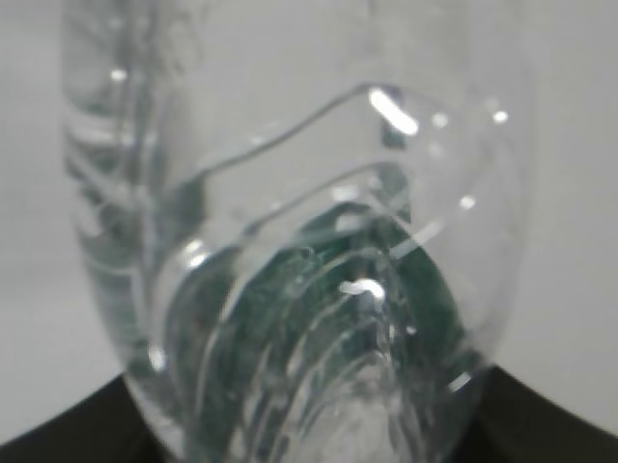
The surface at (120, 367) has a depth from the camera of 35.3 cm.
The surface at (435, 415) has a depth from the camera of 8.5 cm.
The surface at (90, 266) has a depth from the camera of 30.7 cm.
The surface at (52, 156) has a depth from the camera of 27.6 cm.
